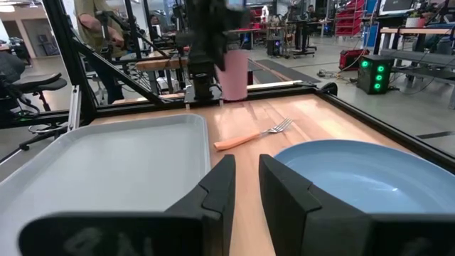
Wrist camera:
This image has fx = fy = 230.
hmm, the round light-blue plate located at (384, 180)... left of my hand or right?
right
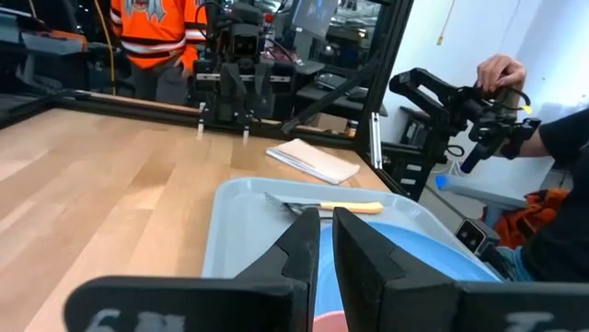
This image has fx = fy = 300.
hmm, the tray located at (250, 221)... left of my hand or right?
left
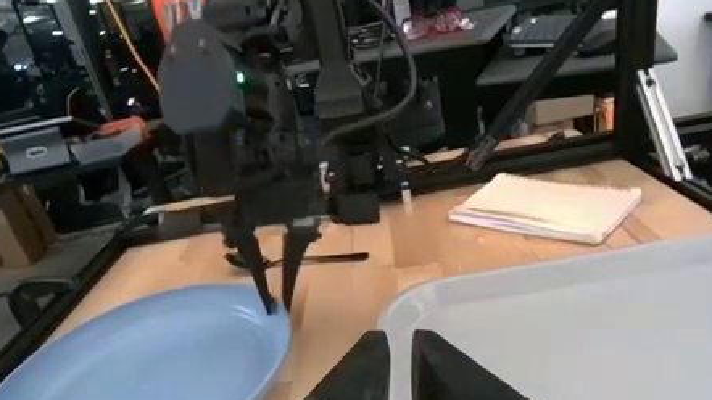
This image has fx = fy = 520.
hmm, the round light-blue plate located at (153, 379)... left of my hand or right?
left
